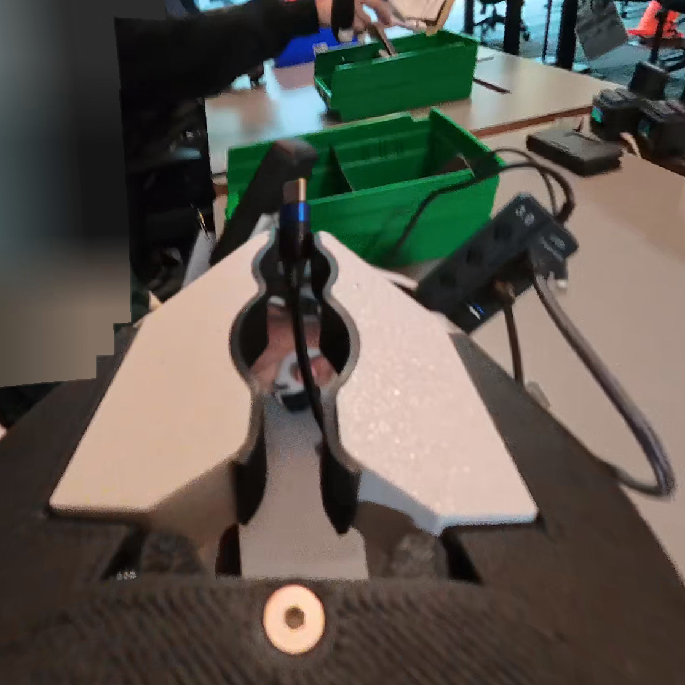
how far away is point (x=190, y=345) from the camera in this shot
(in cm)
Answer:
Roughly 8.9 cm from the viewpoint.
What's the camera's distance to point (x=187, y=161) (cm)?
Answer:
98.9 cm, roughly.
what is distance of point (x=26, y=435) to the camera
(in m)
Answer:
0.071 m, roughly.
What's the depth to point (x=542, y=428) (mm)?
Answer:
The camera is 81 mm from point (x=542, y=428).
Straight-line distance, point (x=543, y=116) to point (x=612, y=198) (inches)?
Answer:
That's roughly 12.0 in.
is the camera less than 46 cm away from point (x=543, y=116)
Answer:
no
